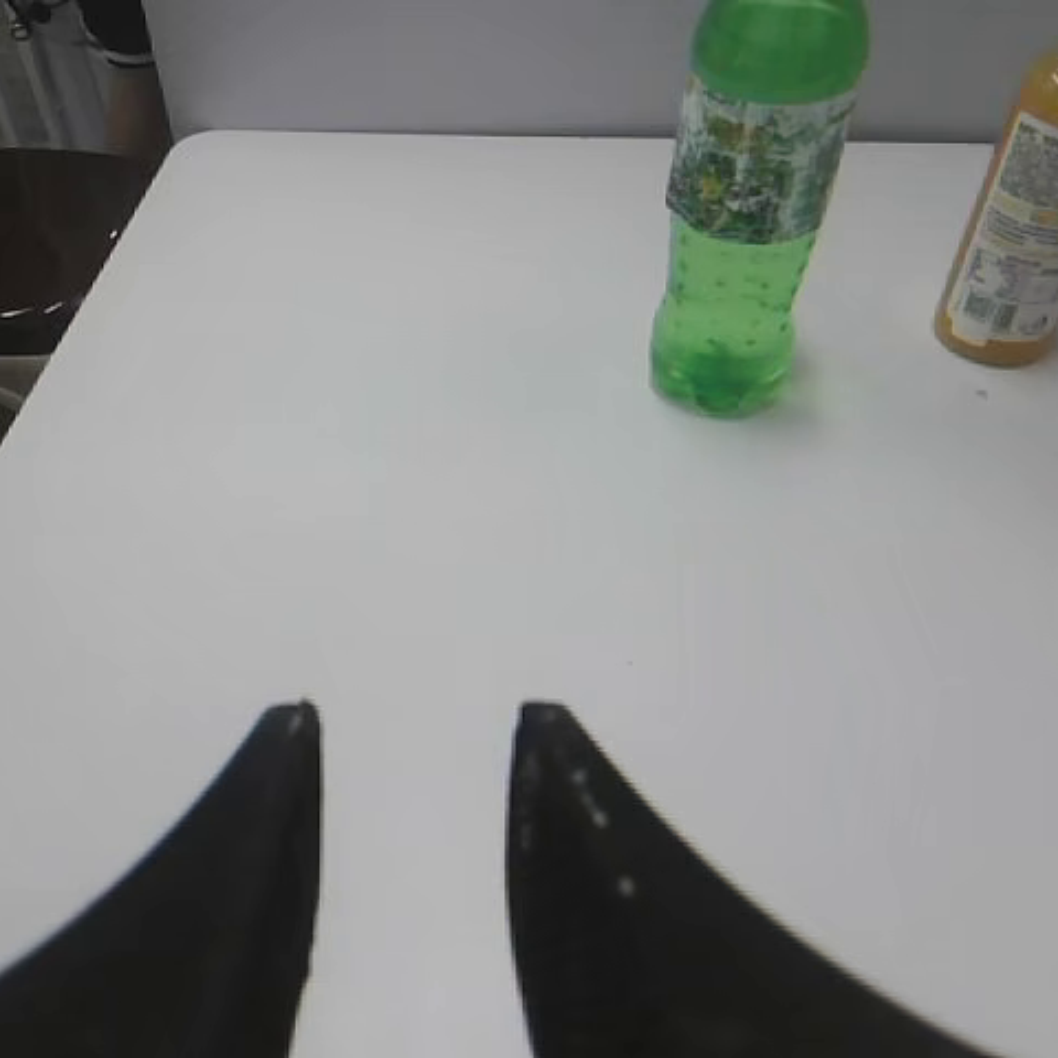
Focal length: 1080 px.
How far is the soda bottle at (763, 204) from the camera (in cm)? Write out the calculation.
Physical span ≈ 5.9 cm
Endpoints: (666, 187), (822, 215)
Span in the image = √((822 − 666)² + (215 − 187)²) = 158 px
Depth = focal length × physical span ÷ span in the image = 1080 × 5.9 ÷ 158 = 40.3 cm
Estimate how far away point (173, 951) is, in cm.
7.2
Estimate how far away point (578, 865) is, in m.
0.085
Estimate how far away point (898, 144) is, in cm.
61.9
